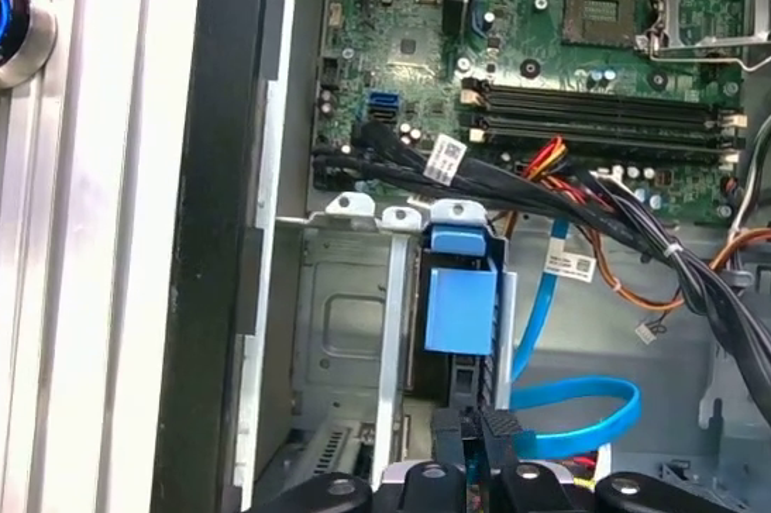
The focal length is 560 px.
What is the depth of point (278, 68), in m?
0.17
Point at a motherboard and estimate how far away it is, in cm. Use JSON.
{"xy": [492, 16], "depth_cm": 31.3}
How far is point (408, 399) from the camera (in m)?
0.18
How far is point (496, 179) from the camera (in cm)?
24.6
